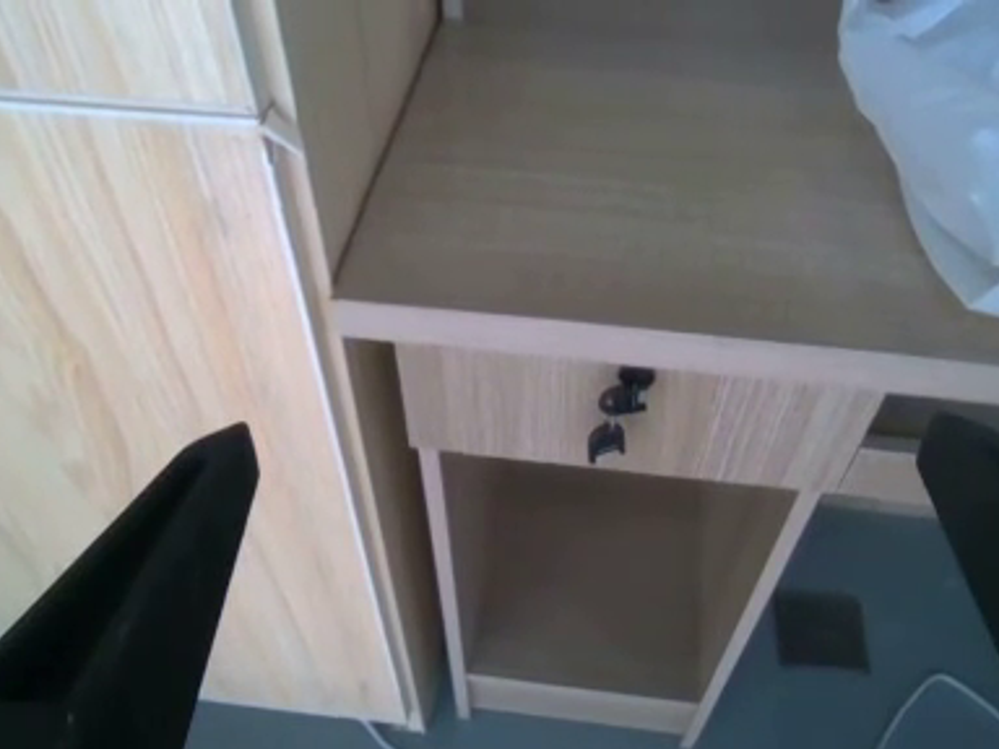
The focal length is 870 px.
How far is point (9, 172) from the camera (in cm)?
40.3
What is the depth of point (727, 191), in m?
0.519
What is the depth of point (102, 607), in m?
0.095
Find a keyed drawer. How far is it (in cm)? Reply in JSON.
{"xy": [745, 430], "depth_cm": 52.0}
